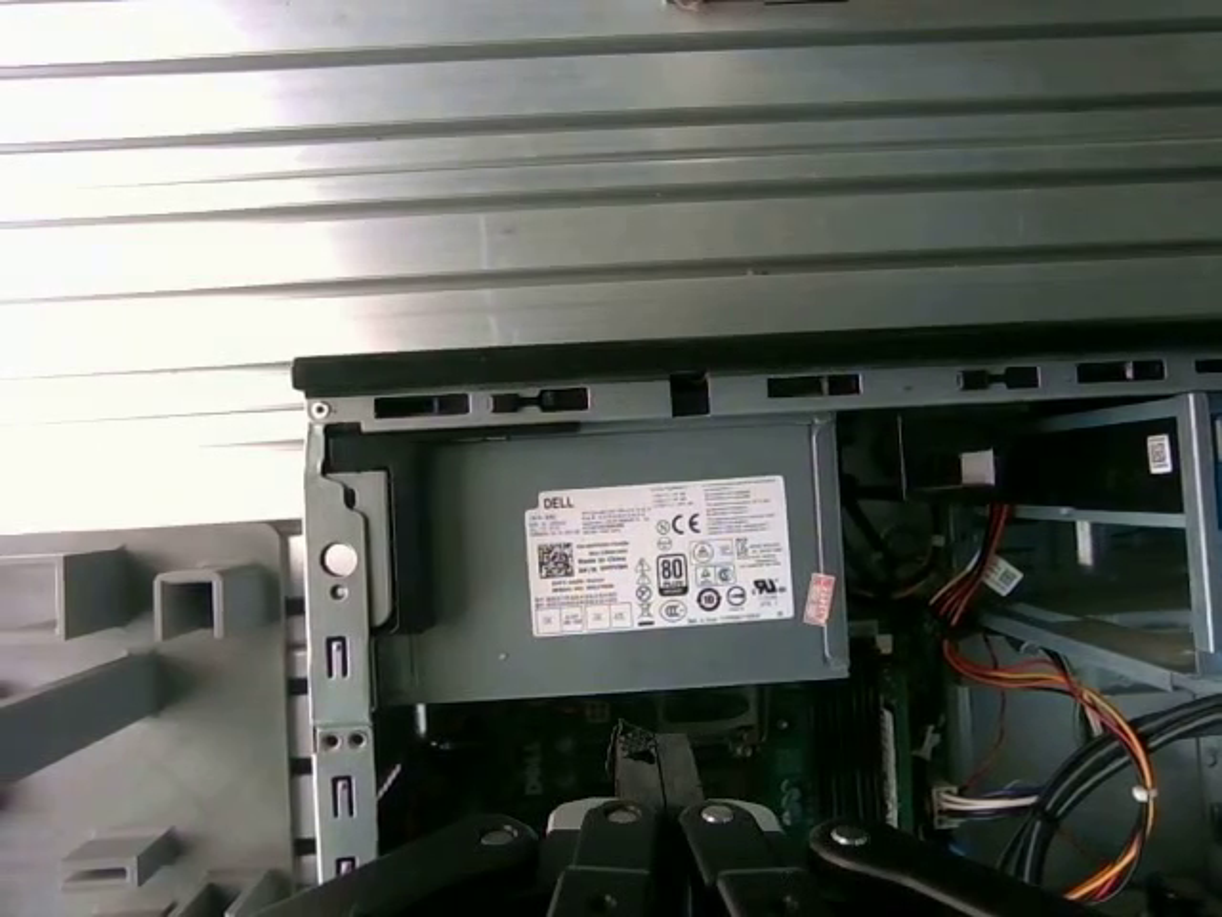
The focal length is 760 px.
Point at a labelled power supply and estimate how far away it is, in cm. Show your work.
Location: (631, 562)
Opposite edges: (432, 572), (839, 549)
Size in the image = sqrt((839 - 432)^2 + (572 - 549)^2) = 408 px
Real size ≈ 12.1 cm
Distance from the camera = focal length * real size / size in the image = 760 * 12.1 / 408 = 22.5 cm
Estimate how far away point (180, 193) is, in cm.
38.2
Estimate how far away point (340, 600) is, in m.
0.207
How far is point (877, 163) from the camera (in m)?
0.391
